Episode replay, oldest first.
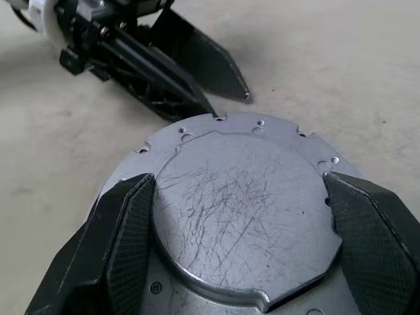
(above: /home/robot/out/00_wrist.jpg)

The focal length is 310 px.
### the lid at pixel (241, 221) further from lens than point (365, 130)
no

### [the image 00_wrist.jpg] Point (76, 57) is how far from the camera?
Its depth is about 14.5 cm.

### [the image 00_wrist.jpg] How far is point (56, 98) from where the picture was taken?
About 18.8 cm.

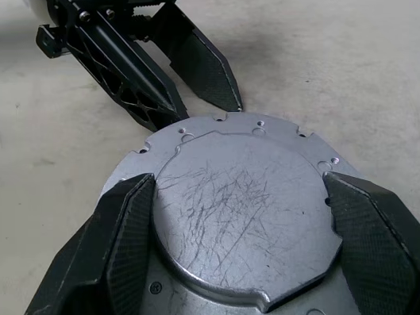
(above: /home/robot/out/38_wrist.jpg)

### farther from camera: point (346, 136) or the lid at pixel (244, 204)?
Looks like point (346, 136).

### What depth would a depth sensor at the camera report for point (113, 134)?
Approximately 15.6 cm.

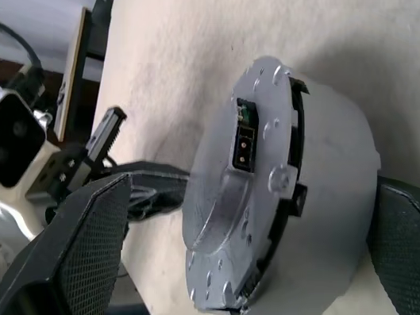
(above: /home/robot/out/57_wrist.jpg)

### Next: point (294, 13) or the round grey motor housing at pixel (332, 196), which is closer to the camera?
That's the round grey motor housing at pixel (332, 196).

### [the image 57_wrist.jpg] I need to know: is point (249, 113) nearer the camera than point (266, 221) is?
no

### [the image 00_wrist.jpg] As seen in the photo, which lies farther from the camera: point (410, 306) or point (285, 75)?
point (285, 75)

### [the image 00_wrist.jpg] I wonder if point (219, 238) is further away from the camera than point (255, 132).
no

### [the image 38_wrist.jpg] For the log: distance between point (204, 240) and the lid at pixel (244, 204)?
Around 1.7 cm.

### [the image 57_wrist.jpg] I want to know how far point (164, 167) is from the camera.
The camera is 17.0 cm from point (164, 167).

